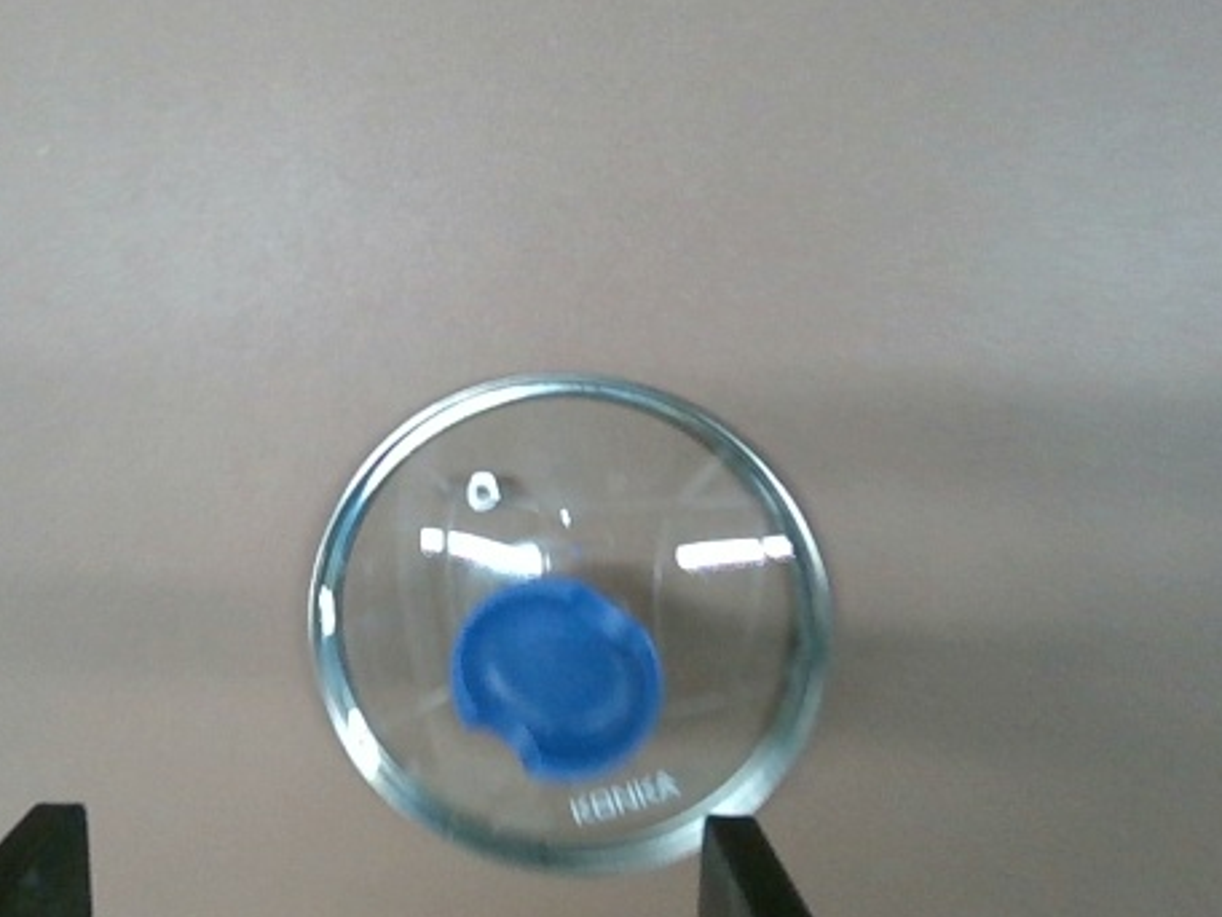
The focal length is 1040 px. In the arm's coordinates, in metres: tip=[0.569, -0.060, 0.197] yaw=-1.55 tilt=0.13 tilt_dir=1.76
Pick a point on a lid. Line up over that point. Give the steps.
Lid: pixel (572, 618)
Going straight down, the gripper lands at: (492, 633)
Offset right in the picture ≈ 0.023 m
Offset up in the picture ≈ 0.005 m
Picture right, in the arm's axes = (cos(yaw), sin(yaw)) = (cos(-1.55), sin(-1.55)) = (0.021, -1.000)
Picture up, in the arm's axes = (-sin(yaw), cos(yaw)) = (1.000, 0.021)
Move = offset right × picture right + offset up × picture up = 0.023 × (0.021, -1.000) + 0.005 × (1.000, 0.021) = (0.005, -0.023) m
Target = tip + move = (0.569, -0.060) + (0.005, -0.023) = (0.574, -0.083) m
Length of the move = √(0.005² + (-0.023)²) = 0.024 m
Lined up before moving (within 0.02 m)? 0.024 ≥ 0.02, so no
